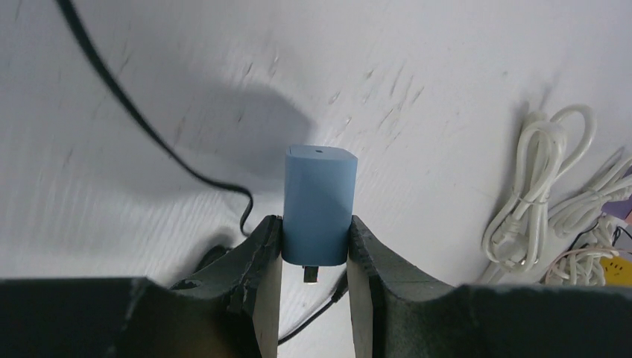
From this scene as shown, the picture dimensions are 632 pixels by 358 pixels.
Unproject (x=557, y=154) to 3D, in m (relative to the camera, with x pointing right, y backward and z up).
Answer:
(0.179, -0.242, 0.021)

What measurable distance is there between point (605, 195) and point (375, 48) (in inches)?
18.13

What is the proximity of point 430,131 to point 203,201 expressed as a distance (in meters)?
0.149

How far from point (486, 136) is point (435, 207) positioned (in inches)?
2.69

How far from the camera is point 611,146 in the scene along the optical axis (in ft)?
1.424

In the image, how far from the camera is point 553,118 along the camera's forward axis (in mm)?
271

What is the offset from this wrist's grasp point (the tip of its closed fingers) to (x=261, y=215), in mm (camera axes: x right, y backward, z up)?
(-30, -22, 1)

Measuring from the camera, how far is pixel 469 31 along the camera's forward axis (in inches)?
7.60

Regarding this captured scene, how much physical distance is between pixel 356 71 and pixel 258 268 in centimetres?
11.4

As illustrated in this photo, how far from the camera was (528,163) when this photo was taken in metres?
0.271

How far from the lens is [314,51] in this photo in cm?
14.6

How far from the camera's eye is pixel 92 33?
0.336ft

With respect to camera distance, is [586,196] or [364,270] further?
[586,196]

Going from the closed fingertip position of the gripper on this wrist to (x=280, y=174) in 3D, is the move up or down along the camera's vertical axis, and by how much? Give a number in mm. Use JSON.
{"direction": "up", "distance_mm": 22}

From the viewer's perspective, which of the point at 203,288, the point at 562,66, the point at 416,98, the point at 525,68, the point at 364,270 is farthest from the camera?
the point at 562,66

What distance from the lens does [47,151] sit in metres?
0.110

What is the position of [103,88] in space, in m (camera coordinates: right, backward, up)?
(-0.075, -0.111, 0.033)

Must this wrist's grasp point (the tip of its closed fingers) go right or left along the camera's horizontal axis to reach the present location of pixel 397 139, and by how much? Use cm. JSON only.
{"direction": "right", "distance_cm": 4.9}

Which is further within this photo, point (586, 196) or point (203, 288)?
point (586, 196)

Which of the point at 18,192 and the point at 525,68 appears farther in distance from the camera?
the point at 525,68

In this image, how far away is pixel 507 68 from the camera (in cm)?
23.0

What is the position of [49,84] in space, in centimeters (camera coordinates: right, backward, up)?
(-8.7, -10.3, 3.1)

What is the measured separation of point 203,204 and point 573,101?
1.156ft

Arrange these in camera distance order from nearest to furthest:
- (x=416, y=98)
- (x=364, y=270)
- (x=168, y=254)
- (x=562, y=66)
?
(x=364, y=270)
(x=168, y=254)
(x=416, y=98)
(x=562, y=66)

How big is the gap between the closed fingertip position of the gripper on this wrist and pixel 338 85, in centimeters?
6.8

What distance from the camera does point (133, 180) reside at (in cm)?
12.9

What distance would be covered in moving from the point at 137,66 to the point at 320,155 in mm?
72
